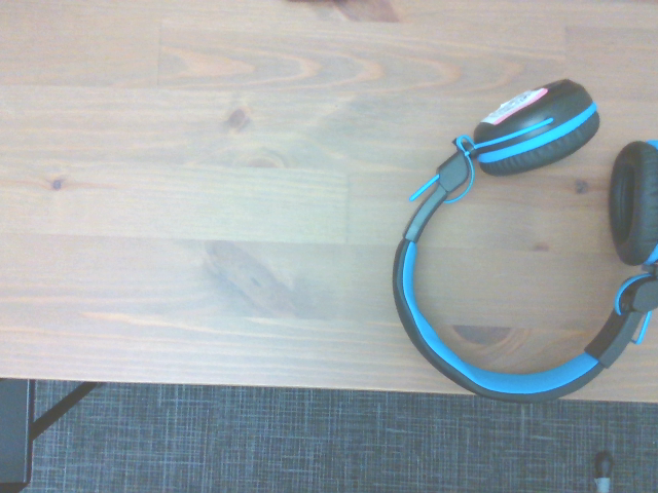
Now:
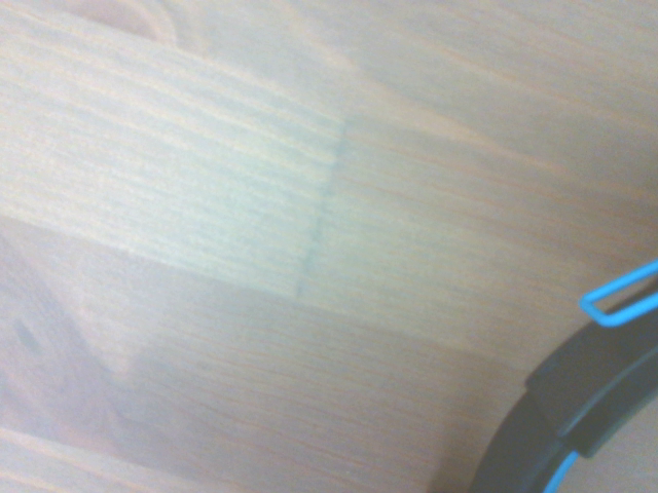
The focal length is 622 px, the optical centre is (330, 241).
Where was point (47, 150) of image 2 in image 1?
[249, 214]
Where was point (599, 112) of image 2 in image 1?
[437, 149]
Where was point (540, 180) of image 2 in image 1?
[423, 178]
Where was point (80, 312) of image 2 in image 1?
[272, 268]
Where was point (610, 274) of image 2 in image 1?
[459, 205]
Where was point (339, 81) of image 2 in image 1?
[342, 163]
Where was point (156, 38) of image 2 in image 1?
[277, 167]
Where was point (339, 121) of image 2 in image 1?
[346, 177]
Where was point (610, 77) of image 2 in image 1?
[437, 136]
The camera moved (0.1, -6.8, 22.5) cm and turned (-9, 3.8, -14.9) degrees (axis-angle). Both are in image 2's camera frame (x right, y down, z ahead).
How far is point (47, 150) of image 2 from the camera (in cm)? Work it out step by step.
Match in image 1: (249, 214)
Lens distortion: small
Without the rotation = (249, 214) rotated by (9, -3.8, 14.9) degrees = (228, 89)
Disparity in x = 228 − 47 = 181 px
Pixels from centre = 228 − 330 = -102 px
Depth = (focal length × move right − pixels from centre × move ahead) / disparity = (622 × 0.1 − (-102) × 22.5) / 181 = (62.2 − (-2295)) / 181 = 2357.2 / 181 = 13.0 cm
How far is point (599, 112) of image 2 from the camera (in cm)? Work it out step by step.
Match in image 1: (437, 149)
Lens distortion: small
Without the rotation = (437, 149) rotated by (9, -3.8, 14.9) degrees = (431, 75)
Disparity in x = 431 − 599 = -168 px
Pixels from centre = 431 − 330 = 101 px
Depth = (focal length × move right − pixels from centre × move ahead) / disparity = (622 × 0.1 − 101 × 22.5) / (-168) = (62.2 − 2272.5) / (-168) = -2210.3 / (-168) = 13.2 cm
